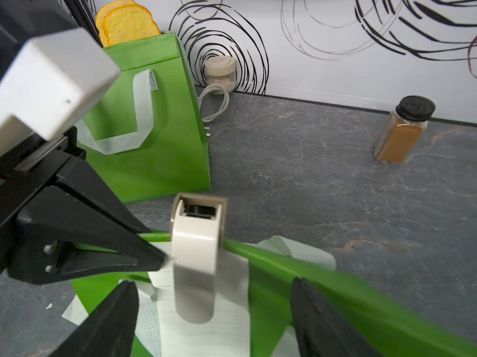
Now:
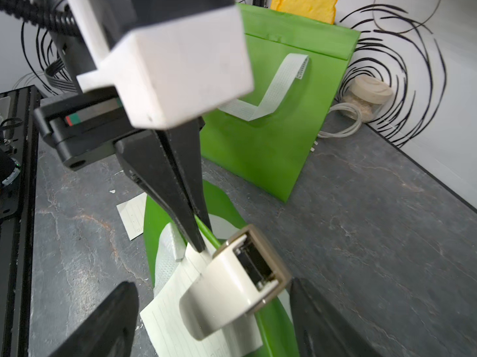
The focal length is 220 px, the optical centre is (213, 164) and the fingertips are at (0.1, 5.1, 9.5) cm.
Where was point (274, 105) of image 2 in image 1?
[149, 121]
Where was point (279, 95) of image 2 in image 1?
[148, 111]
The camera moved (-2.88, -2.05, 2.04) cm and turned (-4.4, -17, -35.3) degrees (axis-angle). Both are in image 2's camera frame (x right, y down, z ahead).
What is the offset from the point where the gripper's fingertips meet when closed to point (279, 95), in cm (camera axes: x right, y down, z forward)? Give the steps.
In image 1: (148, 111)
Lens distortion: small, but non-square pixels can throw off triangulation
Depth by eye ≈ 30.2 cm
Right of the camera ≈ 9.1 cm
Down from the camera ≈ -8.8 cm
From the fingertips = (right, down, depth) - fingertips = (9.1, -8.8, 30.2) - (0.1, 5.1, 9.5) = (9.0, -13.9, 20.7) cm
Between the fingers? no
